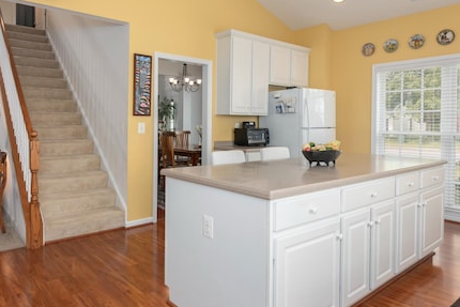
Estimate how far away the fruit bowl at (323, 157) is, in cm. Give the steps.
Edges: (302, 155), (340, 153)
Actual span ≈ 28.5 cm
Apparent span = sqrt((340 - 302)^2 + (155 - 153)^2) = 38 px
Focal length ≈ 360 px
Depth = focal length * actual span / apparent span = 360 * 28.5 / 38 = 270.0 cm
